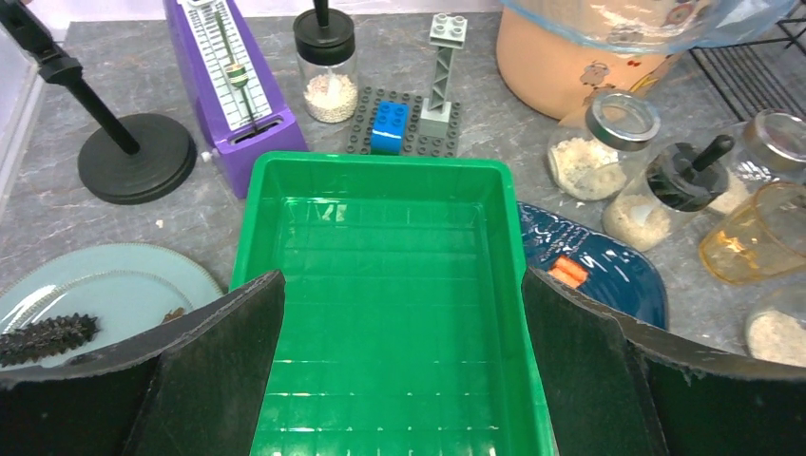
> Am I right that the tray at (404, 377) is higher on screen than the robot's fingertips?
no
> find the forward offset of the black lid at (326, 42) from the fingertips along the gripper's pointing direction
~12.6 inches
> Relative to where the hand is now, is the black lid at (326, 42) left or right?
left
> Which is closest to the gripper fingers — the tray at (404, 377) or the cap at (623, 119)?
the tray
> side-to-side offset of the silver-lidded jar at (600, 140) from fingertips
7.4 inches right
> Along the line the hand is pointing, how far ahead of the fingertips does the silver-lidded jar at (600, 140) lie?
~9.3 inches
